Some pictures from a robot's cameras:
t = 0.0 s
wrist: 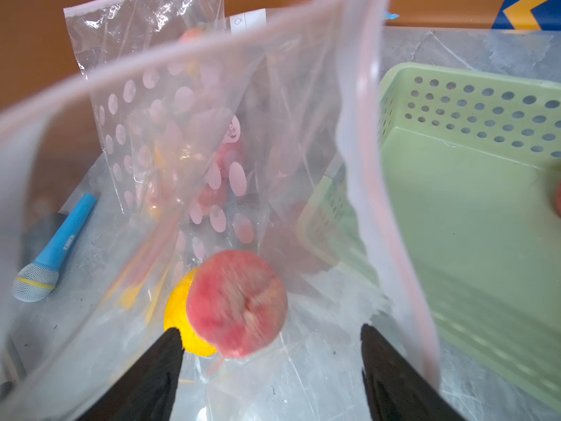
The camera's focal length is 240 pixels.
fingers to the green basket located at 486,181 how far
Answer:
28.4 cm.
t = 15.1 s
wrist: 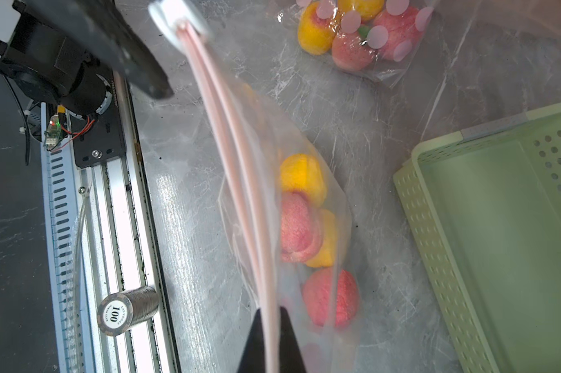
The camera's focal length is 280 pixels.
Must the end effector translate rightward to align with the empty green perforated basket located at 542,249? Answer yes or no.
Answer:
Yes.
